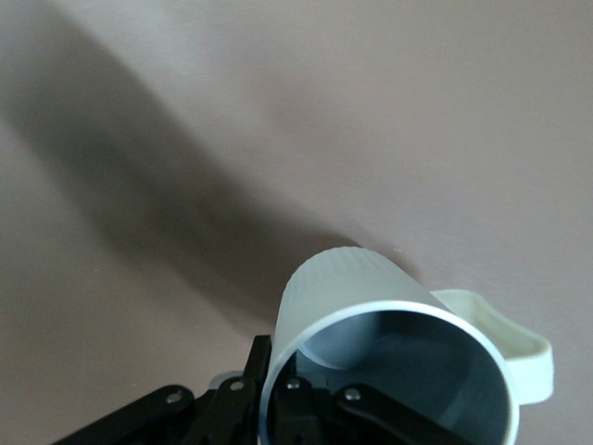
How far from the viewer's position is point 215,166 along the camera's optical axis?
0.233m

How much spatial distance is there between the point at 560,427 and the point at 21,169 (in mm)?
397

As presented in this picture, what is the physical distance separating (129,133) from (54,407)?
194 millimetres

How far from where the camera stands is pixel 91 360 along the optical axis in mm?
242

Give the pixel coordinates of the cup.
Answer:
(371, 315)

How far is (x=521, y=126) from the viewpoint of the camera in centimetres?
22.5

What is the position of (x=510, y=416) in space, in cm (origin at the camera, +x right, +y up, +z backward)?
(6.9, -6.3, -11.6)

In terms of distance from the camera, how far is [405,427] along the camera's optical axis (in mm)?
93

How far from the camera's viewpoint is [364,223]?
231 mm

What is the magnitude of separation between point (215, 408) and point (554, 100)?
25.7 centimetres

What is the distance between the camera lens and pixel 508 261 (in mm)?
231

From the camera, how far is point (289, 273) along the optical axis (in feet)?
0.766

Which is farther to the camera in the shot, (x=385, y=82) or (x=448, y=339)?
(x=385, y=82)

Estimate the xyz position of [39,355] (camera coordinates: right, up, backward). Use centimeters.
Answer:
(-17.8, -9.0, -24.4)

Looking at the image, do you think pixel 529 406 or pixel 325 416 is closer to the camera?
pixel 325 416

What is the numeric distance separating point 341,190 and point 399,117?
5.9 cm

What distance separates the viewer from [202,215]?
235 millimetres

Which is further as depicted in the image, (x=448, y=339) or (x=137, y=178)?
(x=137, y=178)
